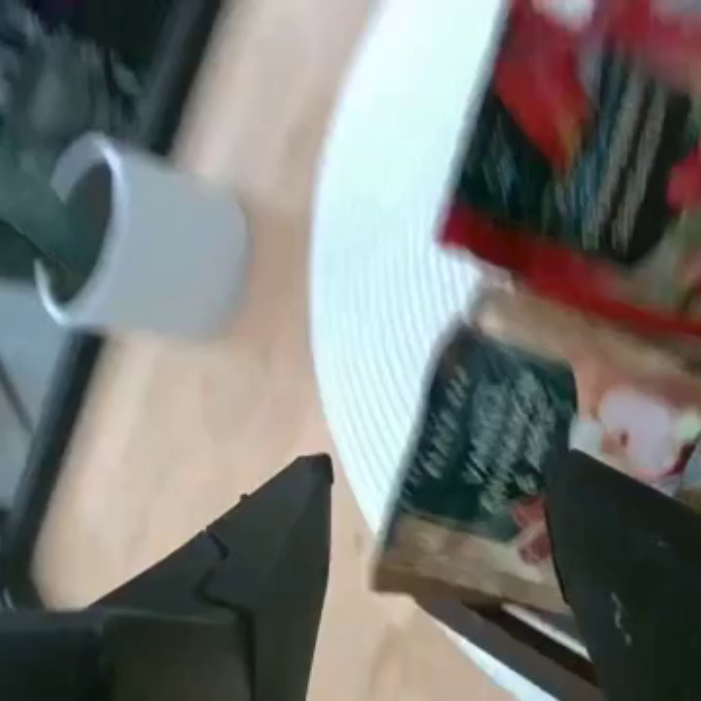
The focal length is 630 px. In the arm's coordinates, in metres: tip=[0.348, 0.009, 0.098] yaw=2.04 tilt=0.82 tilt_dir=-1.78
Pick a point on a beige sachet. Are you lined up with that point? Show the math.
Beige sachet: pixel (495, 468)
Going straight down, the gripper lands at: (642, 455)
Error right in the image ≈ -0.010 m
Error up in the image ≈ -0.002 m
Image right, in the arm's axes = (cos(yaw), sin(yaw)) = (cos(2.04), sin(2.04)) = (-0.452, 0.892)
Image up, in the arm's axes = (-sin(yaw), cos(yaw)) = (-0.892, -0.452)
Move = error right · image right + error up · image up = -0.010 · (-0.452, 0.892) + (-0.002) · (-0.892, -0.452) = (0.006, -0.008) m
Target = tip + move = (0.348, 0.009) + (0.006, -0.008) = (0.354, 0.001) m
Distance to move = √(0.006² + (-0.008)²) = 0.010 m
Lined up (within 0.02 m)? 0.010 < 0.02, so yes
